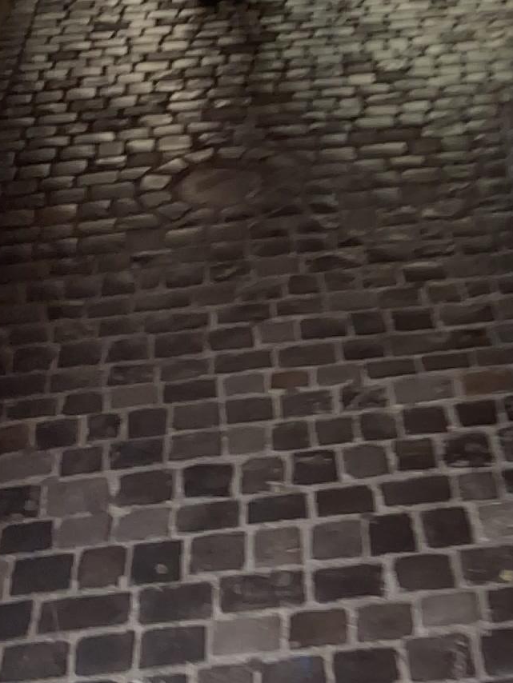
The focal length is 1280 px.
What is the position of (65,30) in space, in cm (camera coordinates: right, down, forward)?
(-66, -107, 446)

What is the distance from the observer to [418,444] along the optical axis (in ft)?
7.58

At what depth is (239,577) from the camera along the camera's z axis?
2083 mm

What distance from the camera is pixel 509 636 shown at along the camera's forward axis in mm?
1903

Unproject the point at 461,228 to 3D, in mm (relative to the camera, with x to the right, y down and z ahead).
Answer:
(479, -264, 2966)

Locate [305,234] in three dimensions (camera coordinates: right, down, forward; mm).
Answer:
(115, -251, 3005)

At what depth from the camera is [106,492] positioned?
2.29 meters

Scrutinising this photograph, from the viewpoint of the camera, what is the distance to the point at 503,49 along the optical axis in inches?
157

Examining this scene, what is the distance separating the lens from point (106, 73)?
4.06 meters

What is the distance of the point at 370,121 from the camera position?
356 centimetres

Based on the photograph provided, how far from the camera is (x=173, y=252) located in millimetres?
2993

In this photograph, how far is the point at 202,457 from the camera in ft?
7.70
